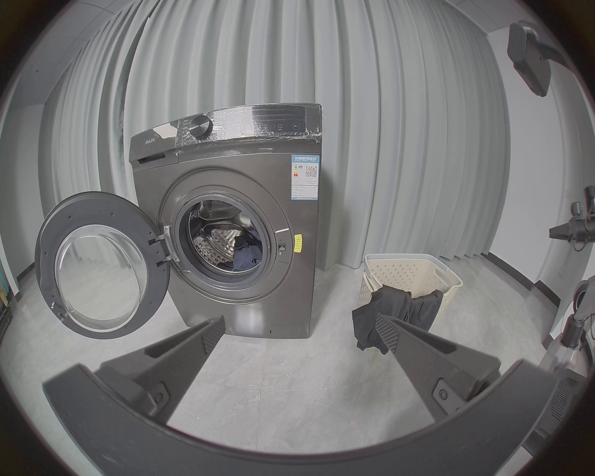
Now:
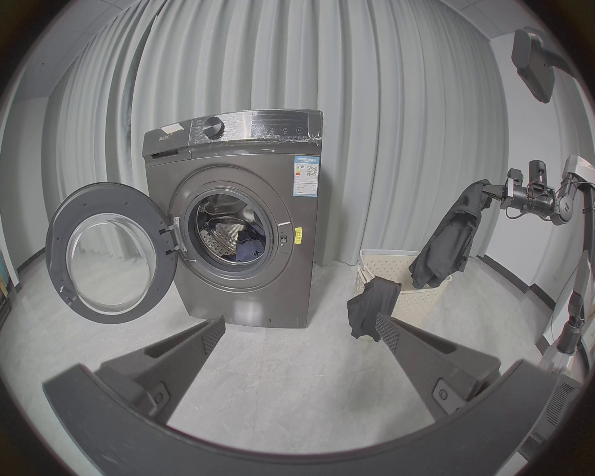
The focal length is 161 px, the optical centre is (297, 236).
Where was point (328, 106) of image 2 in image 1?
[326, 104]
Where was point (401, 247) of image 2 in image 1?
[405, 249]
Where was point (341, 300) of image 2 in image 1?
[345, 306]
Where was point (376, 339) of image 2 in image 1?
[384, 352]
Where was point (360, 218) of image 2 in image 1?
[363, 219]
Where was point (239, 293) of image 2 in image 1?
[237, 304]
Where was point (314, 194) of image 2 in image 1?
[315, 197]
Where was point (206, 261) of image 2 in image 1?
[200, 272]
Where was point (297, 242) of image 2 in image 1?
[296, 250]
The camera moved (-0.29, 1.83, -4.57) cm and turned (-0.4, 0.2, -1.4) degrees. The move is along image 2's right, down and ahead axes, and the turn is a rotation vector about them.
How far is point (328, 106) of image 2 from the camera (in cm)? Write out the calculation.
Same point in image 1: (326, 104)
Lens distortion: too large to triangulate
Depth by eye ≈ 78.2 cm
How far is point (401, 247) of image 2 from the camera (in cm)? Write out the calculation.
Same point in image 1: (405, 249)
Lens distortion: too large to triangulate
Depth by eye ≈ 115.0 cm
